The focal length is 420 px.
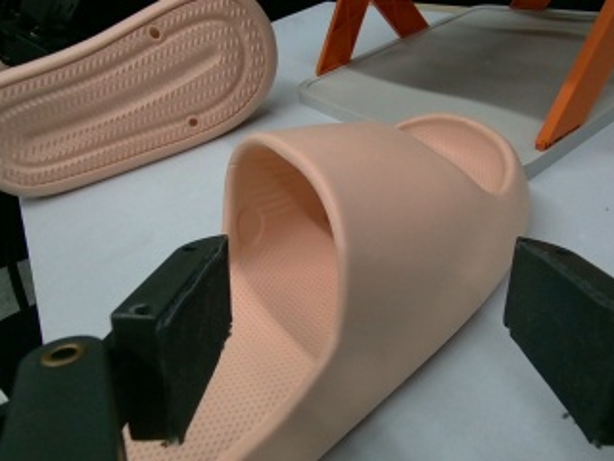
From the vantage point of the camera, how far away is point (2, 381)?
35.7 cm

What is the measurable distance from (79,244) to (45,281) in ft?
0.110

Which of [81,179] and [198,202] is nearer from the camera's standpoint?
[198,202]

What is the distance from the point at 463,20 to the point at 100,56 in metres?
0.357

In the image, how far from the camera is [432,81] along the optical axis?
0.340 metres

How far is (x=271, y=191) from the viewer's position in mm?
198

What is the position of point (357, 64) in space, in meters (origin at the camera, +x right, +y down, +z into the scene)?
(0.050, -0.162, 0.404)

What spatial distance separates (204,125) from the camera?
0.354 metres

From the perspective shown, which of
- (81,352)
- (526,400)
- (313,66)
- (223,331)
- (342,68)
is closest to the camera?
(81,352)

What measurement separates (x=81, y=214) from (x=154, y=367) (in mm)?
298

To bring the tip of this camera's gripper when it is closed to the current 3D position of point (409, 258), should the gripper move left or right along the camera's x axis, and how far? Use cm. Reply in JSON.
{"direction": "right", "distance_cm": 2.1}

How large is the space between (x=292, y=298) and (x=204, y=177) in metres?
0.165

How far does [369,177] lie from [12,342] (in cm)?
40.4

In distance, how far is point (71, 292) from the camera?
0.830ft

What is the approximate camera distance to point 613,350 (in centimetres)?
6.5

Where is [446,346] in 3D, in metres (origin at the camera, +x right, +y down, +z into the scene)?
(0.057, 0.047, 0.167)

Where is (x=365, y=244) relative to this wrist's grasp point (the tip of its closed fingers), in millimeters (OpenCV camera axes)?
(4, -2, 20)

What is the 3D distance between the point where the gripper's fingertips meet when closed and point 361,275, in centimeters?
2.1

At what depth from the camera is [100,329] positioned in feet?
0.732

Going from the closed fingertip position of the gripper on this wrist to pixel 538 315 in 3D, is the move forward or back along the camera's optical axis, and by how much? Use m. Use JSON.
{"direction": "back", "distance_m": 0.026}

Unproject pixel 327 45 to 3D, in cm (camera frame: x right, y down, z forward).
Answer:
(1.9, -17.3, 38.9)

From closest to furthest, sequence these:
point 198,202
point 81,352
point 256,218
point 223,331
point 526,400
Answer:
1. point 81,352
2. point 223,331
3. point 526,400
4. point 256,218
5. point 198,202

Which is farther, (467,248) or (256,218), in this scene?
(256,218)

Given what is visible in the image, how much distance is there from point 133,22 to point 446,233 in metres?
0.282

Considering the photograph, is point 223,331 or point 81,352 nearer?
point 81,352

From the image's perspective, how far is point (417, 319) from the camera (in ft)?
0.474

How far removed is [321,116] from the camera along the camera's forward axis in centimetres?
35.7
